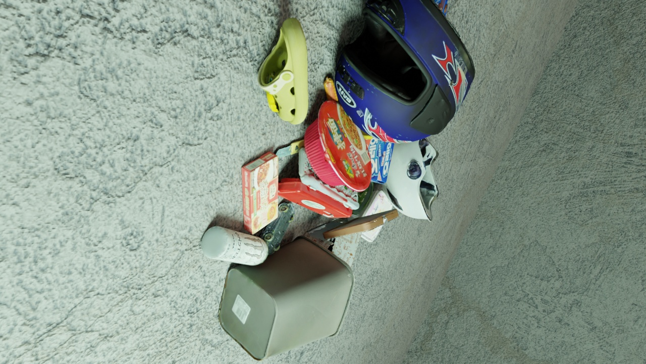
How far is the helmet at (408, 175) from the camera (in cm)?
128.7
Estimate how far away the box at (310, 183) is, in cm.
98.8
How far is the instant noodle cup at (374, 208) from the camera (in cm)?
133.7
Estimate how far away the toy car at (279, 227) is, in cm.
98.1
